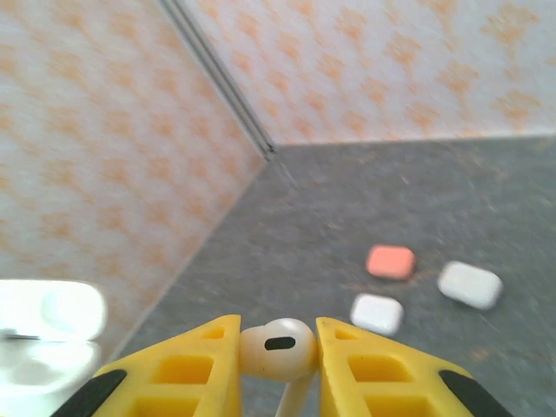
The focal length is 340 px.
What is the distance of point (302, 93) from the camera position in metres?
0.730

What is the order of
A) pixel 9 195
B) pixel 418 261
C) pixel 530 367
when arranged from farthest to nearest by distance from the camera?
pixel 9 195, pixel 418 261, pixel 530 367

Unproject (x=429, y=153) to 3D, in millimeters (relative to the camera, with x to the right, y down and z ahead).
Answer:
(254, -90, 581)

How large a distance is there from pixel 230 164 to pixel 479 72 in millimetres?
572

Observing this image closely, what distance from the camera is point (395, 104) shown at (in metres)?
0.620

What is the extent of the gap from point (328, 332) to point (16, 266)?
682mm

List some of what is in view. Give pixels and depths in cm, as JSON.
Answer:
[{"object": "pink case", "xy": [390, 261], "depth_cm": 44.7}]

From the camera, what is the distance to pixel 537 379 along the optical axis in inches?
12.10

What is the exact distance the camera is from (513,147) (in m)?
0.501

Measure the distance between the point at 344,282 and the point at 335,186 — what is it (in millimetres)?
218

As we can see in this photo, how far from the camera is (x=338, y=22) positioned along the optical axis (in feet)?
1.842

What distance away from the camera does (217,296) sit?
0.598m

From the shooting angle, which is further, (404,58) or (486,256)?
(404,58)

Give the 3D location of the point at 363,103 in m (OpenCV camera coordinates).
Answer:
(0.160, -0.198, 0.659)

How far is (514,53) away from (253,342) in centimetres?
54.9

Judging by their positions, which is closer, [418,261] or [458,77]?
[418,261]

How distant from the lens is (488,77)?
49.7 centimetres

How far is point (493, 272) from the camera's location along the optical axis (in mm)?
391
